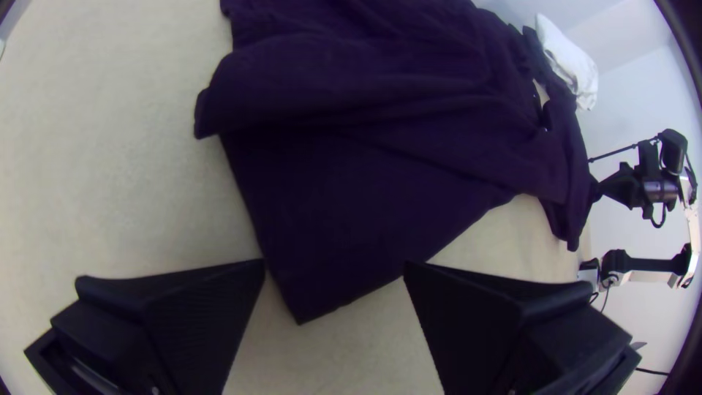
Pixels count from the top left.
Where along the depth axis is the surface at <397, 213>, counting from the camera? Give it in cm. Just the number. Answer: 13.6
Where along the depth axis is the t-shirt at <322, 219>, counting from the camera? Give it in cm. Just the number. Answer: 12.4
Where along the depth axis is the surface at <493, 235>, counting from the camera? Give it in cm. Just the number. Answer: 19.9
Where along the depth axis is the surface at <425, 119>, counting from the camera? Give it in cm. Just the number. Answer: 16.5
